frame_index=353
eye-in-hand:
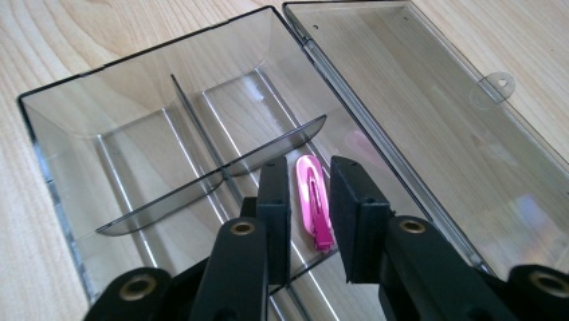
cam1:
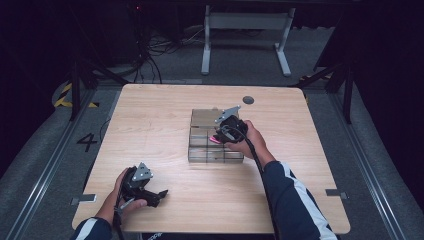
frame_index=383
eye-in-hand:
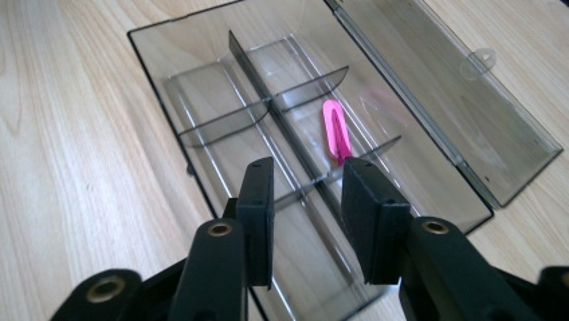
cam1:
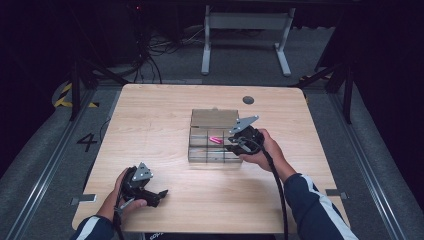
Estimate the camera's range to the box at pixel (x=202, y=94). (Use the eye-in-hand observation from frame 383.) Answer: 20.3 cm
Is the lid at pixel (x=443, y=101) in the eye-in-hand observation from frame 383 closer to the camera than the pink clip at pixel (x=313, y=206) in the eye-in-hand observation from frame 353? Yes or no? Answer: No
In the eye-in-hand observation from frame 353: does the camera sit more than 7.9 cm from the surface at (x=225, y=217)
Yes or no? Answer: Yes
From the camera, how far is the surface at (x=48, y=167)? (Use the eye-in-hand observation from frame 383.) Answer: 17.3 cm
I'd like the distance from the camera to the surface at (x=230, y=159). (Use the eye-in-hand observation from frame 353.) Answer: 16.5 cm
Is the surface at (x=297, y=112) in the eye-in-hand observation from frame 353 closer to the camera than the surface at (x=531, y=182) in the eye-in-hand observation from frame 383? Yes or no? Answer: Yes
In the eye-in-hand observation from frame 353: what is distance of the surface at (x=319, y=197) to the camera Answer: 15.4 cm
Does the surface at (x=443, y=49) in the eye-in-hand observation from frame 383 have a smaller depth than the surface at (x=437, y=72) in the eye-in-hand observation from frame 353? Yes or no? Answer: No
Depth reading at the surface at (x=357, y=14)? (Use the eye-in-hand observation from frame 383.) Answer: 25.2 cm
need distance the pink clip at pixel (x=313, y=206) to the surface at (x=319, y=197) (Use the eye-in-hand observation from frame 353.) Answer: 0.6 cm
